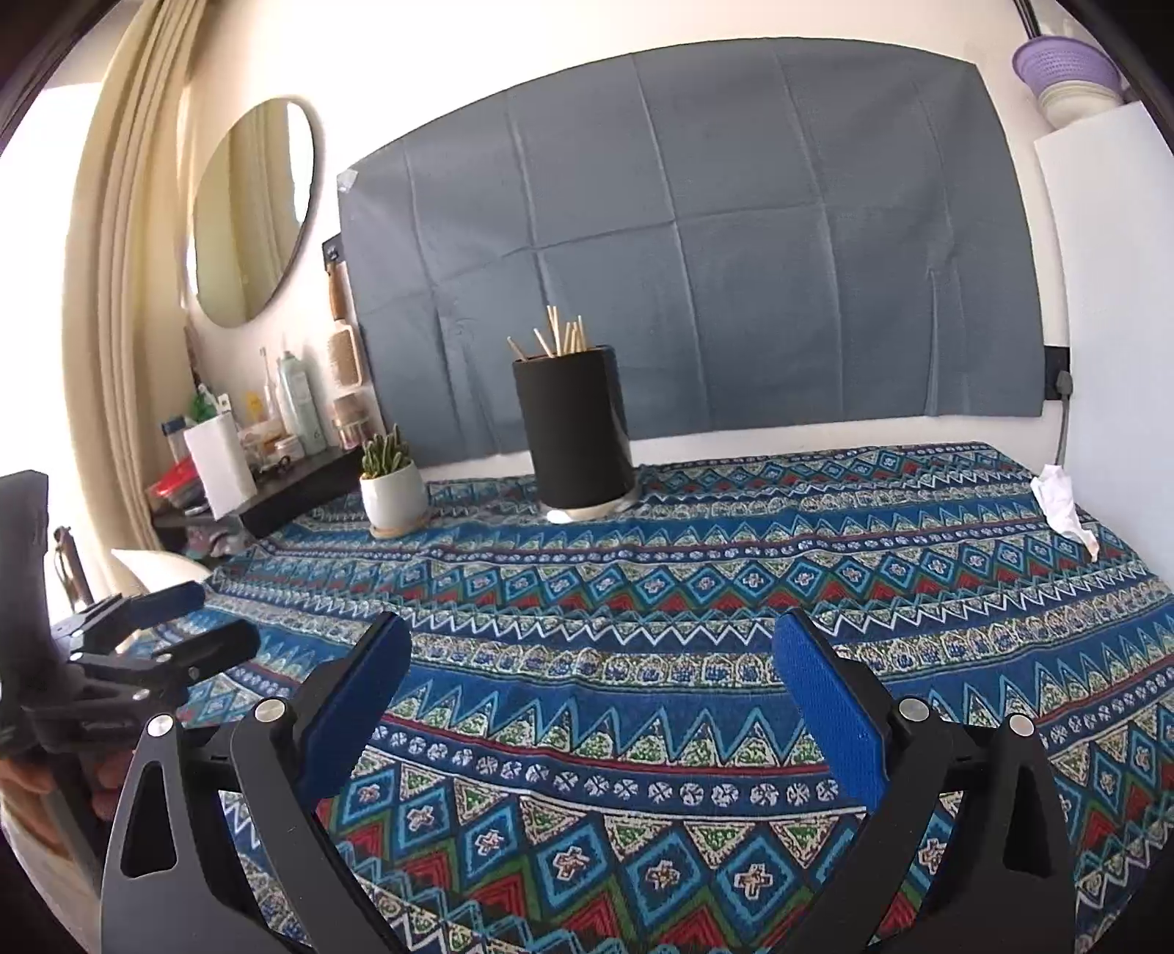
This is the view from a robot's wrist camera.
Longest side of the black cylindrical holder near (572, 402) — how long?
I'd put the black cylindrical holder near (572, 402) at 150 millimeters.
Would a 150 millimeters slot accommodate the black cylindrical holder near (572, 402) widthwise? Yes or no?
yes
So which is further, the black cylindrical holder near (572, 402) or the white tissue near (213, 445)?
The white tissue is more distant.
